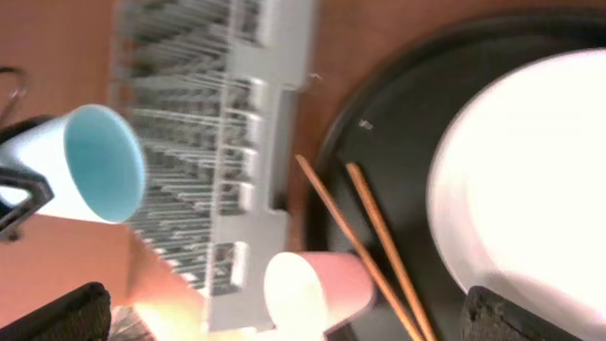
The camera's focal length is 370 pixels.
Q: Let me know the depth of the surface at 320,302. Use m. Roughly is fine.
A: The camera is 0.31 m from the surface at 320,302.
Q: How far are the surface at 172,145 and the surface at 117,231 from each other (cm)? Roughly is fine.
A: 39 cm
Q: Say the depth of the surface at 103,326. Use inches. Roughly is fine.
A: Estimated at 4 in.
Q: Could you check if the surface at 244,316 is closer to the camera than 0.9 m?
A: yes
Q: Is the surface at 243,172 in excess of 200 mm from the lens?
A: yes
